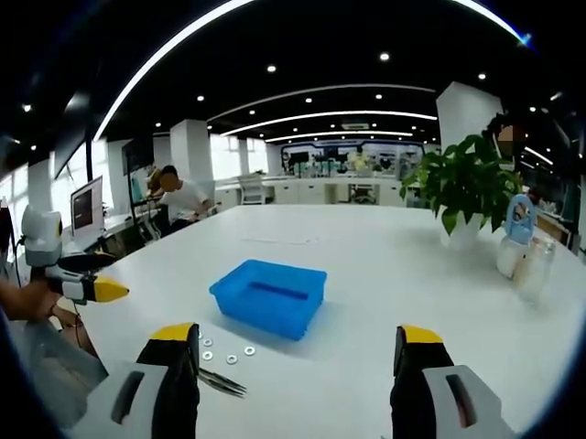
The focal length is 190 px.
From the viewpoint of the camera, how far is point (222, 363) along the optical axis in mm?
207

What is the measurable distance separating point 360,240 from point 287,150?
203.81 inches

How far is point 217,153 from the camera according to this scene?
4663 millimetres

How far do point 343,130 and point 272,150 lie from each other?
2.108 metres

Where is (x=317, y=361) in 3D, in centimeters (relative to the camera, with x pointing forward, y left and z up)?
(21.2, -2.8, -16.9)

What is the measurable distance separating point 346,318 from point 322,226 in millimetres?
478

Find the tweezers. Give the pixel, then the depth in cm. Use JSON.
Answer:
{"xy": [222, 382], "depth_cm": 17.6}

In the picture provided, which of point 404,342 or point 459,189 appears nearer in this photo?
point 404,342

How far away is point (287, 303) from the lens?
32.7 centimetres

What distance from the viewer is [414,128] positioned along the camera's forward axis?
3.951 m

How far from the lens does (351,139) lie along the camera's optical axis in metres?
4.594

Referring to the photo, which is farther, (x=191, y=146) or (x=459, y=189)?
(x=191, y=146)

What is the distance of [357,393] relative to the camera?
0.157m

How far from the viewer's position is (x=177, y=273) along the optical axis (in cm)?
44.9

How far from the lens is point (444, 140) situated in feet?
6.722

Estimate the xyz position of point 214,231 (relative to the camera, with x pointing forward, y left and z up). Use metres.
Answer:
(0.762, 0.339, 0.003)

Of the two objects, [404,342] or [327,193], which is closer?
[404,342]

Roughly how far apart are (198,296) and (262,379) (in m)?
0.238
